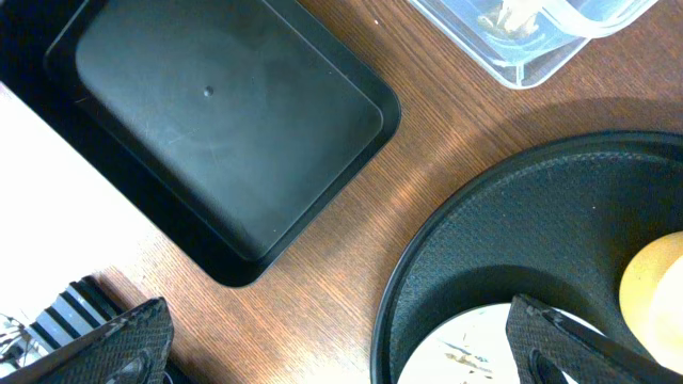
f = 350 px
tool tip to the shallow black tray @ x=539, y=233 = 23.7 cm
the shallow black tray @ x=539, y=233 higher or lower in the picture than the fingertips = higher
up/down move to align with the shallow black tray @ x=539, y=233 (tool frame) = down by 7.7 cm
